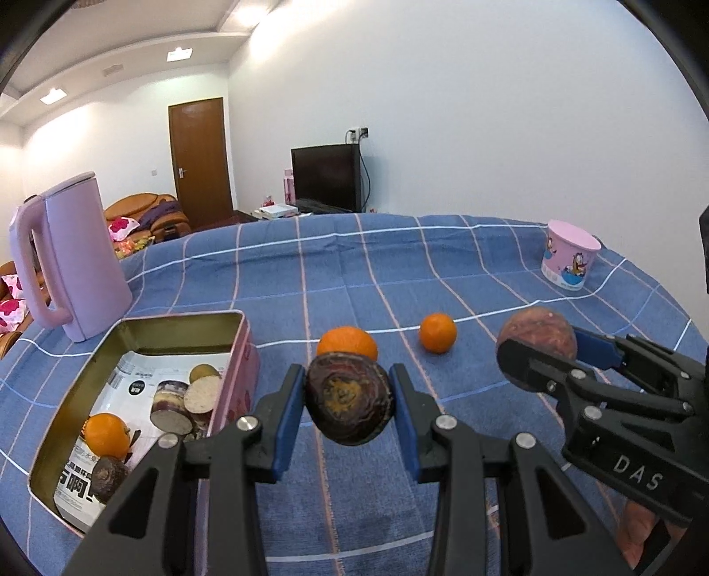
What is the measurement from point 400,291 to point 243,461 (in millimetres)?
282

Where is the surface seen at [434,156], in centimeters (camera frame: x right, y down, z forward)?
(43.9, -73.3, 116.3)

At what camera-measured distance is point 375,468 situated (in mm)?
140

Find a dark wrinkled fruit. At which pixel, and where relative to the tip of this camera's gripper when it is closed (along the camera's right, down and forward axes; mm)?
(349, 406), offset (1, 5, -31)

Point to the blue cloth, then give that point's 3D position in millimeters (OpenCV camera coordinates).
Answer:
(487, 274), at (205, -41, 357)

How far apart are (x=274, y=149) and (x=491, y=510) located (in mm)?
2967

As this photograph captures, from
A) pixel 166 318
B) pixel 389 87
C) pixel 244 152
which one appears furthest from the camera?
pixel 244 152

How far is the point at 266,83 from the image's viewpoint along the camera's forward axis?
6.810 ft

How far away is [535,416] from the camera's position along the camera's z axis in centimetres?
15.6

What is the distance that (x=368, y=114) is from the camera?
135.4 cm

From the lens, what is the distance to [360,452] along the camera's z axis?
0.496 feet

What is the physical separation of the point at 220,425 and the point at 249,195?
3.80 meters

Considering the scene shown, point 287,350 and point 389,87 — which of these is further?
point 389,87

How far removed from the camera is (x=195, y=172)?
128.54 inches

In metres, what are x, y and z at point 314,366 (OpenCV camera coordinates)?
(-0.013, 0.026, 0.110)

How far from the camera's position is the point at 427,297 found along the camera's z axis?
0.31 metres

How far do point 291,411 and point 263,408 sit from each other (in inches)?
0.40

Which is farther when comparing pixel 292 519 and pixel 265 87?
pixel 265 87

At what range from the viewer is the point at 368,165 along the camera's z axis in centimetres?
153.8
